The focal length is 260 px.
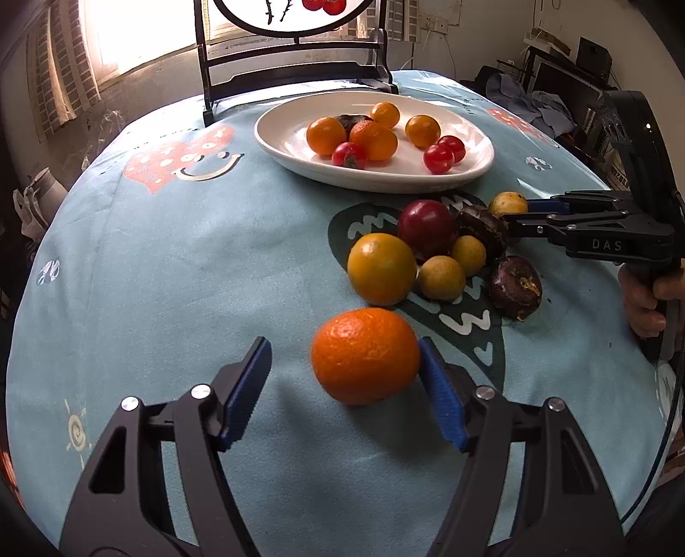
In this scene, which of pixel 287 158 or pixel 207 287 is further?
pixel 287 158

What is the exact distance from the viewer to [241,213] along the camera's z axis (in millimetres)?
192

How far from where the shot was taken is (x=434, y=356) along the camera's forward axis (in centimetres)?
9.5

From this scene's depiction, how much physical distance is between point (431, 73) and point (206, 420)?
880mm

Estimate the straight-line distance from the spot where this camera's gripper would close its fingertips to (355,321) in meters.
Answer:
0.036

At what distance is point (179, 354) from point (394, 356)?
0.116m

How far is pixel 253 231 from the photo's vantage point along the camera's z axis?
179mm

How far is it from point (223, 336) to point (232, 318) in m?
0.012

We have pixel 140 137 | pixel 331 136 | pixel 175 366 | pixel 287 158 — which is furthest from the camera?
pixel 140 137

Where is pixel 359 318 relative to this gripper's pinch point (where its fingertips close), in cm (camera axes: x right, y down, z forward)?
(0.7, -1.7, -3.1)

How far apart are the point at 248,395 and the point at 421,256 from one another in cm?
12.5

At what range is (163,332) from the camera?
0.129 metres

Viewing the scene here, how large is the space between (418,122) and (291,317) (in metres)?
0.233

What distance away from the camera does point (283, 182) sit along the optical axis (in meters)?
0.218

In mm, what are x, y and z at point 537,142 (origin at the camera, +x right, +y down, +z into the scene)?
(340, -225, 324)

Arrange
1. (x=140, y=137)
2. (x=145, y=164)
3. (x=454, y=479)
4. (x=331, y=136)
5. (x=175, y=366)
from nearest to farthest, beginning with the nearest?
(x=454, y=479) → (x=175, y=366) → (x=331, y=136) → (x=145, y=164) → (x=140, y=137)

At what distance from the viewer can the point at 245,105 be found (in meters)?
0.373

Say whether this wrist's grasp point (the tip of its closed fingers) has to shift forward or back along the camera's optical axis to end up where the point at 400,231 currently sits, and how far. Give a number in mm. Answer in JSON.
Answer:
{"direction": "forward", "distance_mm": 31}

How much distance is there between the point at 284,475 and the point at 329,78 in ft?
1.878

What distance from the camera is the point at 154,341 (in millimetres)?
125

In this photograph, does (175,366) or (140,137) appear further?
(140,137)

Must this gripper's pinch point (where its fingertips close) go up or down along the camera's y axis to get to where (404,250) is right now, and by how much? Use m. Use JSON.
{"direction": "up", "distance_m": 0.046}

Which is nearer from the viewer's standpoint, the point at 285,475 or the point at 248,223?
the point at 285,475

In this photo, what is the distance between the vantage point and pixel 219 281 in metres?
0.153

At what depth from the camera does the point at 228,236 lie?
176 mm

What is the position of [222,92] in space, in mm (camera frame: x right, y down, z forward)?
(-216, -322, 355)

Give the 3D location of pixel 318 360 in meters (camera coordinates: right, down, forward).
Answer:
(-0.009, 0.034, 0.098)
